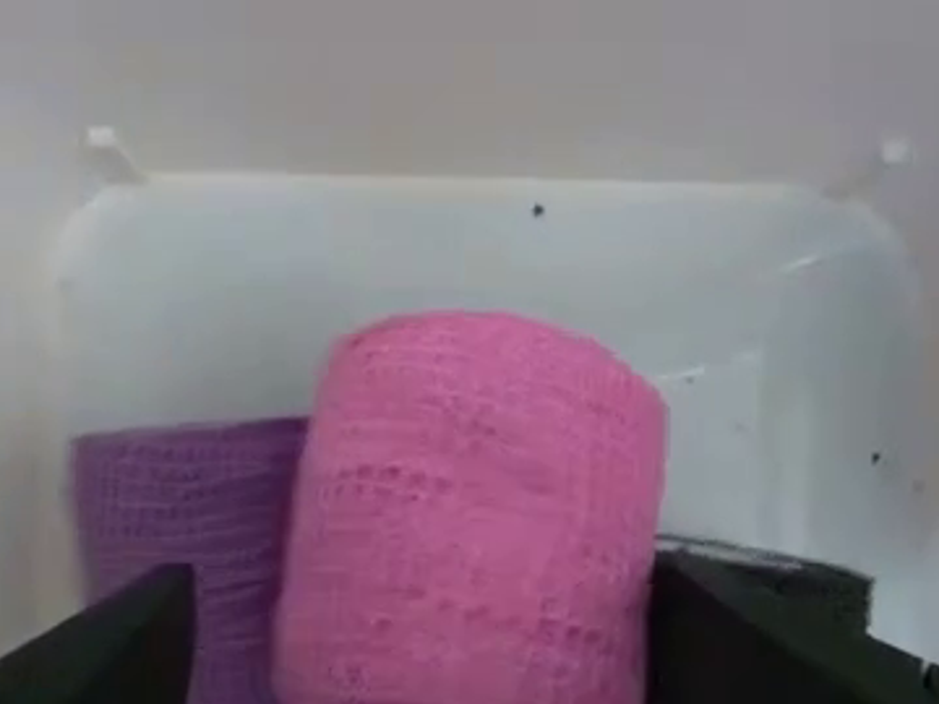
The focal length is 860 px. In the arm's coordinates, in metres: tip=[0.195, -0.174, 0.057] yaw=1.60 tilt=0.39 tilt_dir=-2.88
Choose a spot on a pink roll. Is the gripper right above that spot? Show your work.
Pink roll: at (468, 543)
Spot straight below the gripper: (450, 610)
Offset right in the image: about 0.002 m
Offset up in the image: about 0.009 m
Image right, in the arm's axes = (cos(yaw), sin(yaw)) = (cos(1.60), sin(1.60)) = (-0.029, 1.000)
Image up, in the arm's axes = (-sin(yaw), cos(yaw)) = (-1.000, -0.029)
Move = offset right * image right + offset up * image up = 0.002 * (-0.029, 1.000) + 0.009 * (-1.000, -0.029) = (-0.009, 0.002) m
Goal = tip + move = (0.195, -0.174) + (-0.009, 0.002) = (0.186, -0.172) m
Length of the move = sqrt((-0.009)^2 + 0.002^2) = 0.009 m
Lined up (within 0.02 m)? 0.009 < 0.02, so yes
